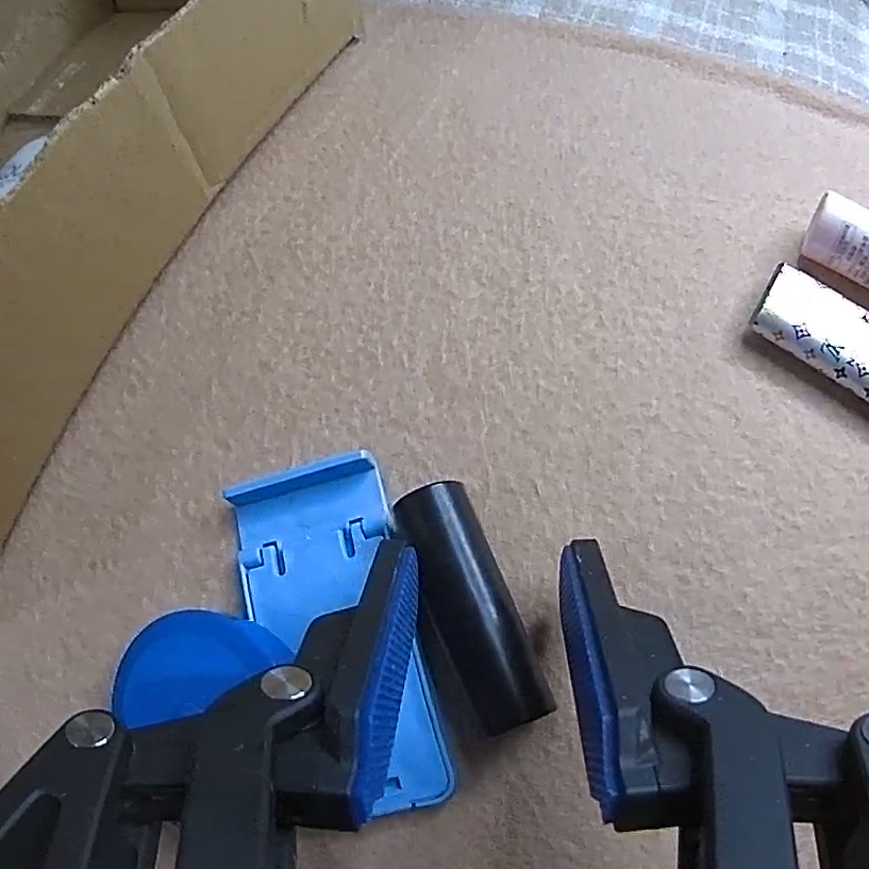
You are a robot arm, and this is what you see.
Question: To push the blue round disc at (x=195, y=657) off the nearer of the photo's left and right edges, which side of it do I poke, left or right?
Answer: Right

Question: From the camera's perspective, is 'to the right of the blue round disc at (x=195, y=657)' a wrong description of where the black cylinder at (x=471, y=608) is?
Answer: No

